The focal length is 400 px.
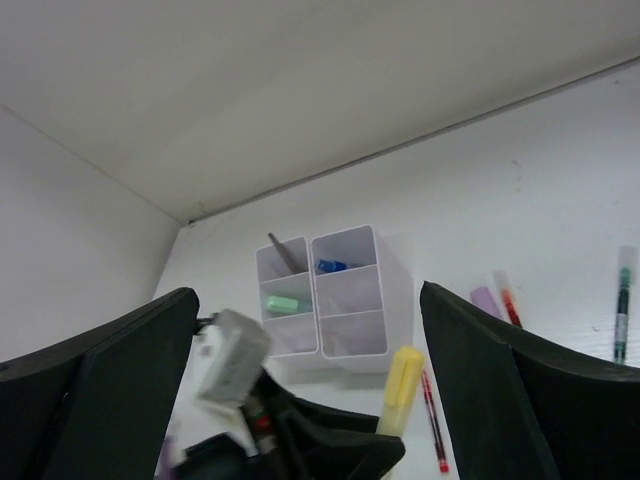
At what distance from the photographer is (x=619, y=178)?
0.486m

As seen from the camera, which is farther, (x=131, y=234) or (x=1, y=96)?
(x=131, y=234)

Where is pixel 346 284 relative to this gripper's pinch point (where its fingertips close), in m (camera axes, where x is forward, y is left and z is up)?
(0.381, -0.038, -0.036)

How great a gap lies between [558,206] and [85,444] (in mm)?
566

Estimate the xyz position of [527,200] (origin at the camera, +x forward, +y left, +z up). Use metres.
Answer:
(0.539, -0.283, 0.058)

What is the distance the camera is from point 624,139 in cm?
50.9

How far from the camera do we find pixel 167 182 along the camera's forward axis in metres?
0.967

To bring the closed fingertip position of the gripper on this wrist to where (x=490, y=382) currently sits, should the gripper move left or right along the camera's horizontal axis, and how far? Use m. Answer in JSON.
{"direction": "right", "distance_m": 0.043}

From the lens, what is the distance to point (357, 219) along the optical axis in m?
0.707

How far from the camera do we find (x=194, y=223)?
3.405 ft

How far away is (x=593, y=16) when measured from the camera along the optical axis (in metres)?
0.537

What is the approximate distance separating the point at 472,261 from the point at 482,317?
461 mm

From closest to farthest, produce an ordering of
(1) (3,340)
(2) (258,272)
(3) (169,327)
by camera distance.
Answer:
1. (3) (169,327)
2. (2) (258,272)
3. (1) (3,340)

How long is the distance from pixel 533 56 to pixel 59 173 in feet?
3.176

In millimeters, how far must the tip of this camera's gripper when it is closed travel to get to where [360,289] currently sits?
395

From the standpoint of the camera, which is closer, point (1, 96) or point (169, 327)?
point (169, 327)

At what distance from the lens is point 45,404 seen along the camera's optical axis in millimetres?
69

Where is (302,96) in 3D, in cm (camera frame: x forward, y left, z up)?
(70.6, 3.5, 26.2)

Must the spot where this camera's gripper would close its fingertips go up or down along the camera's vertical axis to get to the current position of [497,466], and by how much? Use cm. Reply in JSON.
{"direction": "down", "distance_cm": 2.9}

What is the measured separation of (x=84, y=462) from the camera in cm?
8.0

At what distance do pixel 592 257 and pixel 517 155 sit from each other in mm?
200

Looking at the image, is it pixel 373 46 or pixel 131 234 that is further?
pixel 131 234

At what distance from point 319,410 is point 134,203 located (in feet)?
2.985

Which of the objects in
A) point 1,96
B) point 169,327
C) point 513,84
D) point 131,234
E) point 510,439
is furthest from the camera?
point 131,234

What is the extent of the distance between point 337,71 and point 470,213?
12.52 inches

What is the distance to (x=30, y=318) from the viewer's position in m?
0.775

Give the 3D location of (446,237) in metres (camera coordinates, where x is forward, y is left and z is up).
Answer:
(0.581, -0.183, 0.008)
